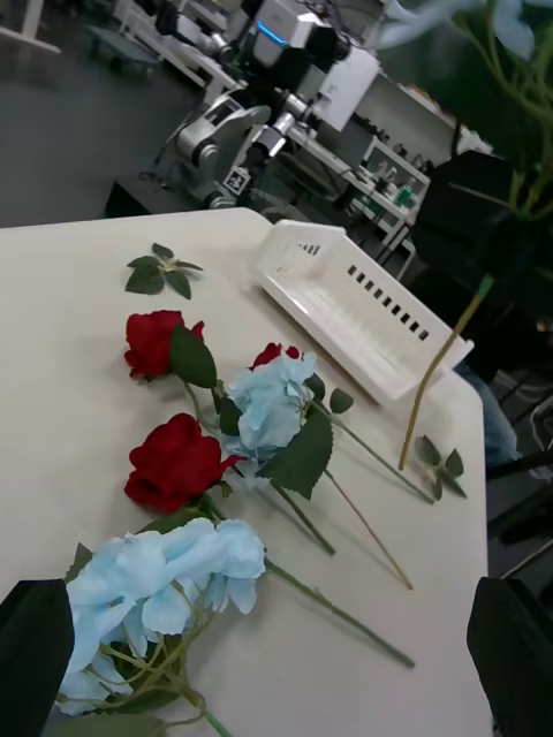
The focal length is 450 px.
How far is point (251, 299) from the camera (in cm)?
75.8
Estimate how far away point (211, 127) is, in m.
1.98
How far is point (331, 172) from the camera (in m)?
3.17
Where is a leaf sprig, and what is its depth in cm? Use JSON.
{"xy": [146, 274], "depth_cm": 62.1}
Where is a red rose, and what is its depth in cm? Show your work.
Position in the image: (175, 464)
Opposite edges: (137, 501), (205, 436)
Apparent size = √((205 − 137)² + (501 − 436)²) = 94 px
Actual size ≈ 7.5 cm
Distance = focal length × actual size ÷ apparent size = 450 × 7.5 ÷ 94 = 35.9 cm
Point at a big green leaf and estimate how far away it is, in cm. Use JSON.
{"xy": [304, 458], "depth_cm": 39.8}
